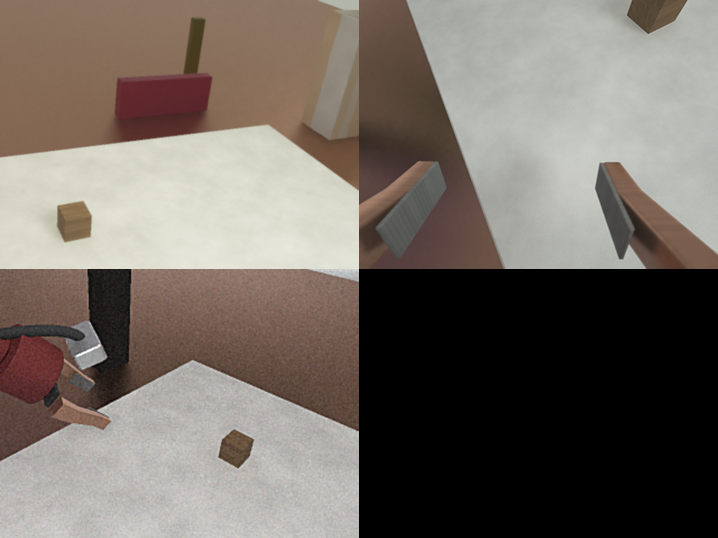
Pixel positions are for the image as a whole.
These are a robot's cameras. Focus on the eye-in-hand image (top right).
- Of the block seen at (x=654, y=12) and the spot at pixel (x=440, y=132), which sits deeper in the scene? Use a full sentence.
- For the block seen at (x=654, y=12) versus the spot at pixel (x=440, y=132), the deeper object is the spot at pixel (x=440, y=132).
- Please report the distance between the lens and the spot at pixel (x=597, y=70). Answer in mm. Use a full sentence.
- The spot at pixel (x=597, y=70) sits 175 mm from the camera.
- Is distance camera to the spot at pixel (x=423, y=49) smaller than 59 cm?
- No
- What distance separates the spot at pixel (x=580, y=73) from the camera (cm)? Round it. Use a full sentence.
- The camera sees the spot at pixel (x=580, y=73) at a depth of 18 cm.
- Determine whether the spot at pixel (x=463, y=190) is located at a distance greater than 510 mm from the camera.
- Yes
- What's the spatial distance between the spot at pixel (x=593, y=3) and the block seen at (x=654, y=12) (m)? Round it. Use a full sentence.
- The vector from the spot at pixel (x=593, y=3) to the block seen at (x=654, y=12) has a length of 0.07 m.
